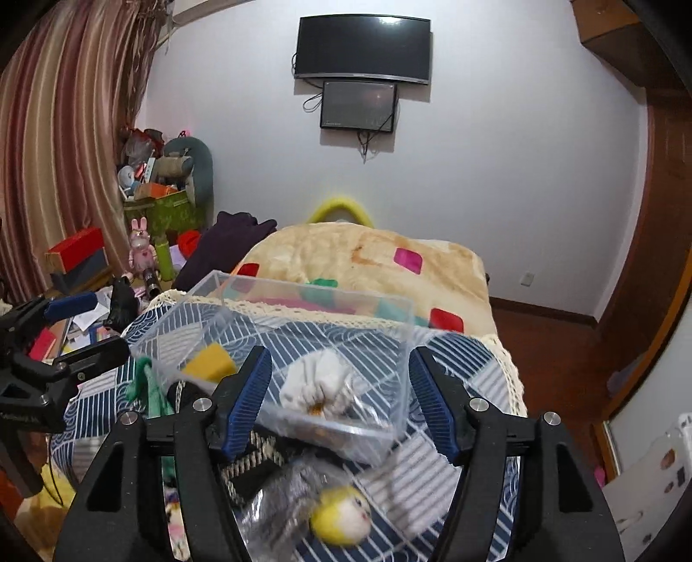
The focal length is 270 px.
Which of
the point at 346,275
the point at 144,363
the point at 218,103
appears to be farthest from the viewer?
the point at 218,103

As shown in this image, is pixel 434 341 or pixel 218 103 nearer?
pixel 434 341

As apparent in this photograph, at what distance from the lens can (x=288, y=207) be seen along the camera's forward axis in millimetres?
1606

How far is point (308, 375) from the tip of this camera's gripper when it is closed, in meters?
0.090

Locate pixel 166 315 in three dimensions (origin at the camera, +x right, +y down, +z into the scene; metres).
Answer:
(-0.188, 0.031, 0.248)

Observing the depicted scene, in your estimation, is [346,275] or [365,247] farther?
[365,247]

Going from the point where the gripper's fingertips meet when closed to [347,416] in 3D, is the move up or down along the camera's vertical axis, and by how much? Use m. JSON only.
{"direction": "down", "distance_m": 0.056}

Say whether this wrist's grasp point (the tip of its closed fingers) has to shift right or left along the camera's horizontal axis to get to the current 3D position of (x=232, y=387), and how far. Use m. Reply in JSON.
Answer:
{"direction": "left", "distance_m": 0.037}

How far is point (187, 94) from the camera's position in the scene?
4.246 ft

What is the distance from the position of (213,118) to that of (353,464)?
6.333 ft

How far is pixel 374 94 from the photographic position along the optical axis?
111.3 cm

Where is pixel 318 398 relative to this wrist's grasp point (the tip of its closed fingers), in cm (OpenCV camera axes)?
(-1.6, 4.3, 5.1)

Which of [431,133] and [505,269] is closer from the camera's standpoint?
[431,133]

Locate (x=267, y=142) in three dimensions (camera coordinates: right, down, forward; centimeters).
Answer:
(-43.4, -88.0, 141.9)

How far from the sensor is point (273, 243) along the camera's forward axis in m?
0.785

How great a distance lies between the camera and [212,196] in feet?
5.425

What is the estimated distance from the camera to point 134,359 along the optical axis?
0.930 feet

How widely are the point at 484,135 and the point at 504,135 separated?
13.0cm

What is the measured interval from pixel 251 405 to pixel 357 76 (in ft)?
4.987

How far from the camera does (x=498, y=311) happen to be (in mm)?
1598

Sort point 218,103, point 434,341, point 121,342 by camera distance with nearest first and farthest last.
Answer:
point 121,342 → point 434,341 → point 218,103

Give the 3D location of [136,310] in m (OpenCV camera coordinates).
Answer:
(-0.618, 0.070, 0.645)

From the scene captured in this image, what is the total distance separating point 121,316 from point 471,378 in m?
0.805

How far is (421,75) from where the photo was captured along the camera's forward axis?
3.314ft

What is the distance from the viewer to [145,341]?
216mm

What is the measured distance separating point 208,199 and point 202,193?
0.308 ft

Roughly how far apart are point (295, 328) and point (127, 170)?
1958 millimetres
